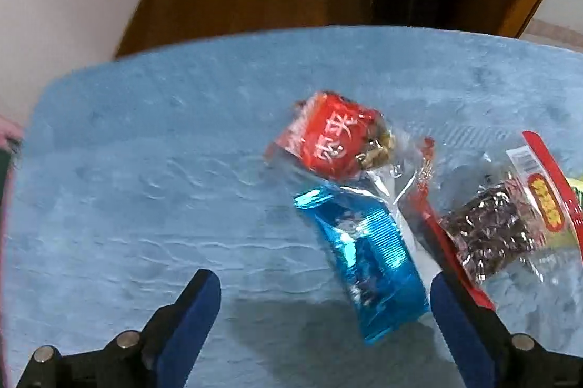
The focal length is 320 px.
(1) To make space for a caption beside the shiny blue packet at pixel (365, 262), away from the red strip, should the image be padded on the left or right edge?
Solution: left
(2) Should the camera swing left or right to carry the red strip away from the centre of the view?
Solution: left
